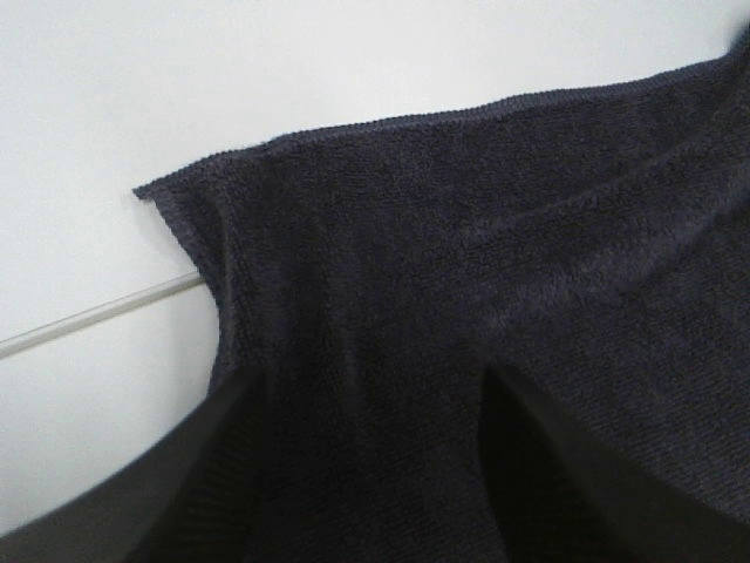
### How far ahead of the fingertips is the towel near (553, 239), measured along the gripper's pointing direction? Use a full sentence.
Along where the gripper points, the separation between its tips and the towel is 2.9 inches.

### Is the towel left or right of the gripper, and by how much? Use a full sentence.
Compared with the fingertips, the towel sits off to the side by 2.3 inches to the right.

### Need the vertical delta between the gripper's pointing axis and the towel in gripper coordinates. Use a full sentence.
The up/down move of the end effector in its own frame that lines it up with the towel is 0.4 inches up.

